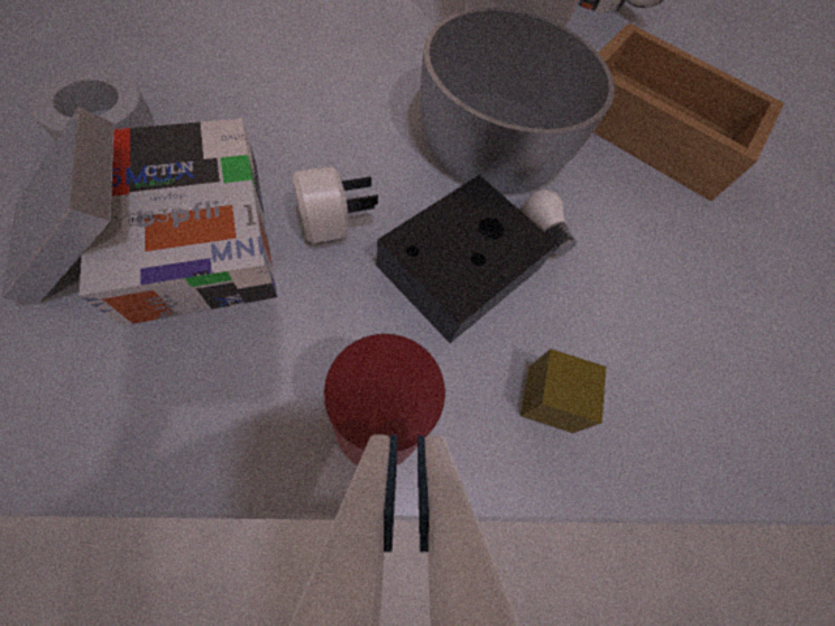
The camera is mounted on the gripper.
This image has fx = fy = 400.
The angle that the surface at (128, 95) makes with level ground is 0°.
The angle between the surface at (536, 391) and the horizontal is 90°.
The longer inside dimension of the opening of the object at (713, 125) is 106 millimeters.
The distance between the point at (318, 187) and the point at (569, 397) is 150 millimeters.
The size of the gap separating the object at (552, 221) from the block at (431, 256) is 7 millimeters.
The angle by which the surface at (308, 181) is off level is 0°.
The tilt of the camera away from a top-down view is 27°.
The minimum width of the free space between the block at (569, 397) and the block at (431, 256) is 35 millimeters.
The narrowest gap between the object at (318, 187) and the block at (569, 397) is 114 millimeters.
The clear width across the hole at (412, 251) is 7 millimeters.
